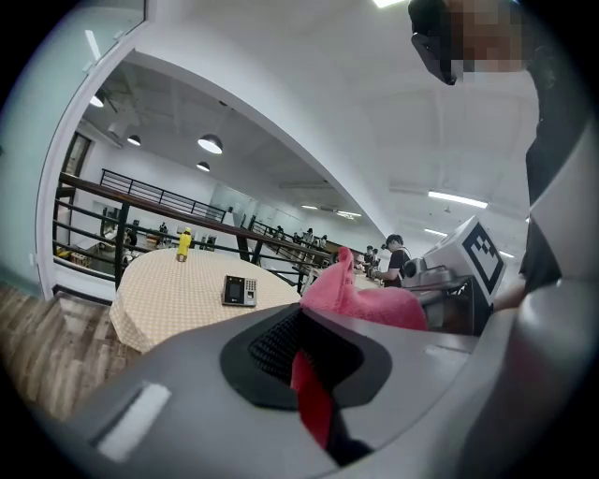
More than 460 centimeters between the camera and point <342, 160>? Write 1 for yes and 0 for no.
0
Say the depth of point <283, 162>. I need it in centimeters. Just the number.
535.0
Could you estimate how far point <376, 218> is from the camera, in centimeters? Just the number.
390.8
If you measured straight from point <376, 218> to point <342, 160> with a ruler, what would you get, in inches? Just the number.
94.1
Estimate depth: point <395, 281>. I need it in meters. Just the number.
1.501
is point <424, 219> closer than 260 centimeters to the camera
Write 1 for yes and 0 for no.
0
